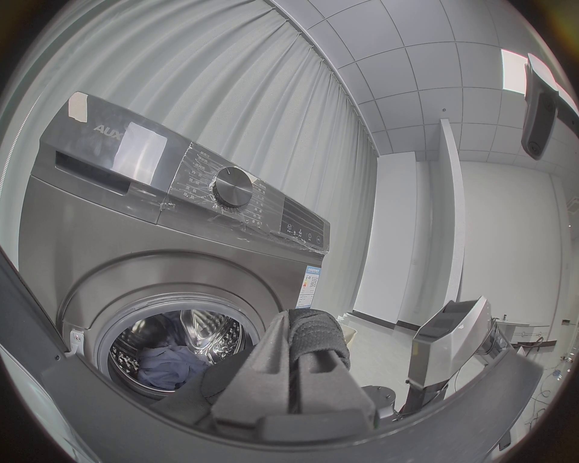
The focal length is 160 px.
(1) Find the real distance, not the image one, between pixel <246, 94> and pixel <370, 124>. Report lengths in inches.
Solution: 87 inches.
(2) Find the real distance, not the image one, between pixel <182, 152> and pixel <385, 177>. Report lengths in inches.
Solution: 122 inches.
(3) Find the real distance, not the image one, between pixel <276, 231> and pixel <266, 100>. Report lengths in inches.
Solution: 41 inches.
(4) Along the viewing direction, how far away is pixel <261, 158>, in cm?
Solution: 87 centimetres.
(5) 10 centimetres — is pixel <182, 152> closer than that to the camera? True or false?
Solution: False.
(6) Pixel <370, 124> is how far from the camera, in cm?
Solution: 205 centimetres.
